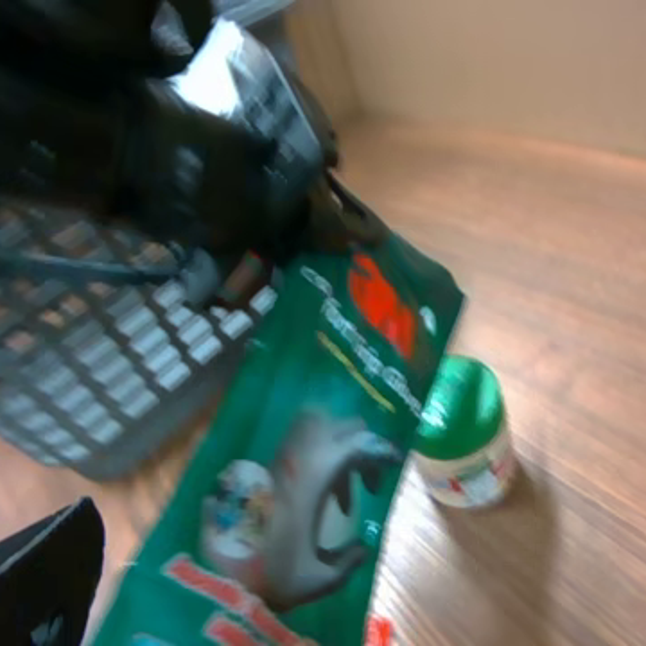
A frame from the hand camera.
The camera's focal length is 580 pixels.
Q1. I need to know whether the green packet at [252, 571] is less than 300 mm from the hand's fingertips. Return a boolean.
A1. true

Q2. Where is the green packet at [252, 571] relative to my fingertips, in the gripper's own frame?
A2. left by 48 mm; down by 97 mm; forward by 80 mm

